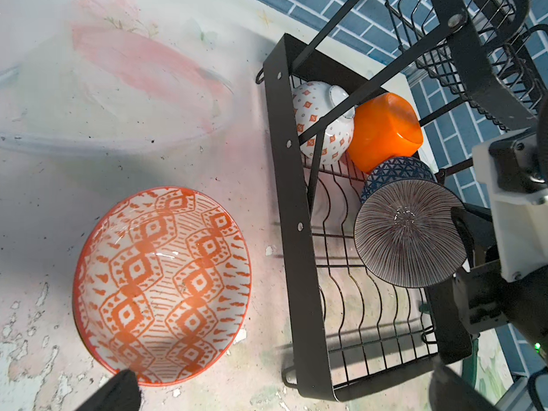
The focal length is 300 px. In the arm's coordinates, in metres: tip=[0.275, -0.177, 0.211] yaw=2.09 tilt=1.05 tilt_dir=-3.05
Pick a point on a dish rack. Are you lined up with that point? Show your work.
Dish rack: at (452, 4)
Going straight down, the gripper lands at: (160, 372)
Gap right in the picture ≈ 0.117 m
Gap up in the picture ≈ 0.219 m
Picture right, in the arm's axes = (cos(yaw), sin(yaw)) = (cos(2.09), sin(2.09)) = (-0.496, 0.868)
Picture up, in the arm's axes = (-sin(yaw), cos(yaw)) = (-0.868, -0.496)
Move = gap right × picture right + gap up × picture up = 0.117 × (-0.496, 0.868) + 0.219 × (-0.868, -0.496) = (-0.248, -0.007) m
New position = tip + move = (0.275, -0.177) + (-0.248, -0.007) = (0.027, -0.184) m
Distance to move = √((-0.248)² + (-0.007)²) = 0.248 m
Lined up (within 0.02 m)? 0.248 ≥ 0.02, so no
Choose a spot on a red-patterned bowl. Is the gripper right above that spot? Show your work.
Red-patterned bowl: at (161, 291)
Going straight down, the gripper lands at: (160, 372)
Gap right in the picture ≈ 0.002 m
Gap up in the picture ≈ 0.052 m
Picture right, in the arm's axes = (cos(yaw), sin(yaw)) = (cos(2.09), sin(2.09)) = (-0.496, 0.868)
Picture up, in the arm's axes = (-sin(yaw), cos(yaw)) = (-0.868, -0.496)
Move = gap right × picture right + gap up × picture up = 0.002 × (-0.496, 0.868) + 0.052 × (-0.868, -0.496) = (-0.046, -0.024) m
New position = tip + move = (0.275, -0.177) + (-0.046, -0.024) = (0.229, -0.201) m
Distance to move = √((-0.046)² + (-0.024)²) = 0.052 m
Lined up (within 0.02 m)? 0.052 ≥ 0.02, so no
